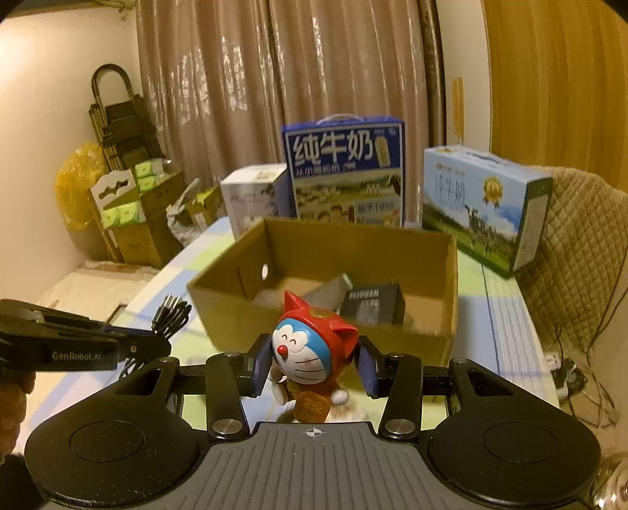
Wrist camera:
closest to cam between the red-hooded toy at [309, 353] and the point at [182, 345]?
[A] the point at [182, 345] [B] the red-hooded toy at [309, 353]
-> [B] the red-hooded toy at [309, 353]
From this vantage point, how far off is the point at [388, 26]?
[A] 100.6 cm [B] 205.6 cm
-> [A] 100.6 cm
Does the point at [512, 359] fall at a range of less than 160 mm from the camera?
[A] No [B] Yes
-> [A] No
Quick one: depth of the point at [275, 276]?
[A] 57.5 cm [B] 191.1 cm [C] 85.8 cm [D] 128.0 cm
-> [A] 57.5 cm
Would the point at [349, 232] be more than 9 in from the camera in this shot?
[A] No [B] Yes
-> [B] Yes
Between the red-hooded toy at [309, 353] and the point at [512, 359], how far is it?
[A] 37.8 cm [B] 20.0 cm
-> [A] 37.8 cm
